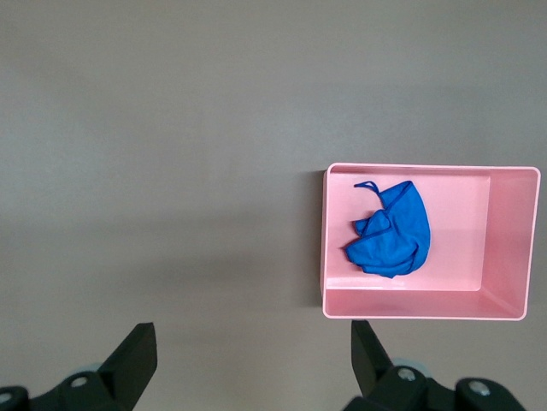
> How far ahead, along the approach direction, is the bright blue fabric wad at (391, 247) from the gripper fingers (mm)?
392 mm.
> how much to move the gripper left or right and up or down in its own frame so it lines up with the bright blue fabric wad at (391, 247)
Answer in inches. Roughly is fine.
Right by 8 in, down by 2 in.
